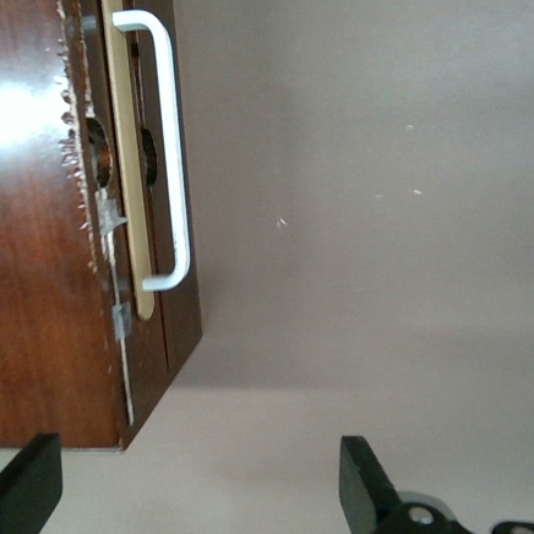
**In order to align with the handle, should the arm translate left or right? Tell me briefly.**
Looks like left.

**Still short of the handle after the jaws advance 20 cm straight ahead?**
no

